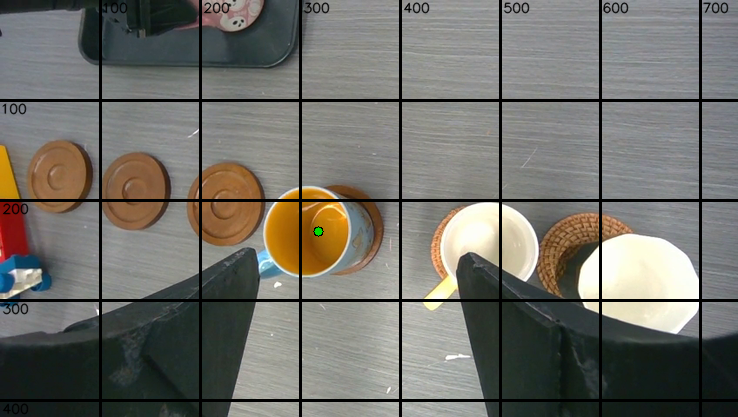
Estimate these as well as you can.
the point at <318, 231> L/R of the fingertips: Left
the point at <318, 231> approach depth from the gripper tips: 191 mm
